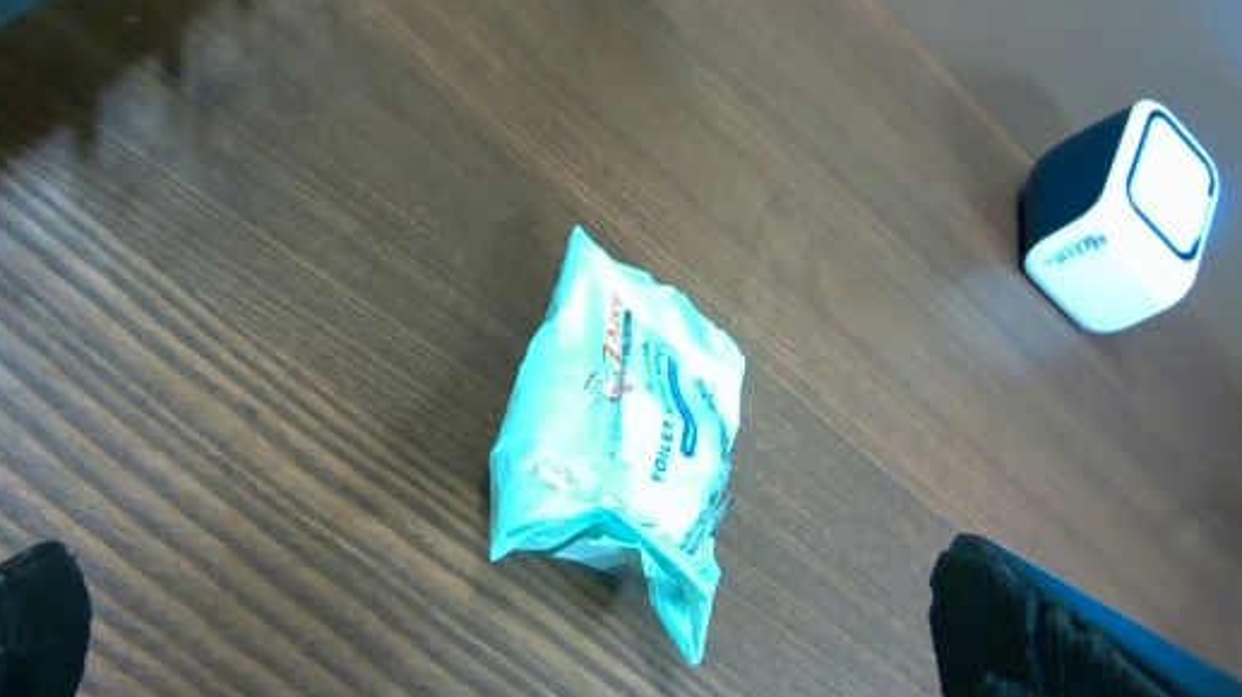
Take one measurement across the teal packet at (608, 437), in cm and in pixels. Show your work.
Physical span ≈ 6.5 cm
Edges: (510, 405), (727, 477)
Span in pixels = sqrt((727 - 510)^2 + (477 - 405)^2) = 229 px
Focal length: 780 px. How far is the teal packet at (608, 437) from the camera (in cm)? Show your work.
Distance = focal length * physical span / span in pixels = 780 * 6.5 / 229 = 22.1 cm
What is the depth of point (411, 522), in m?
0.209
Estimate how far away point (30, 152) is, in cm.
19.4
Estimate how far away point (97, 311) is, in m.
0.188
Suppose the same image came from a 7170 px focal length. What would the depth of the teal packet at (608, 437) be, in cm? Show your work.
Distance = focal length * physical span / span in pixels = 7170 * 6.5 / 229 = 203.5 cm
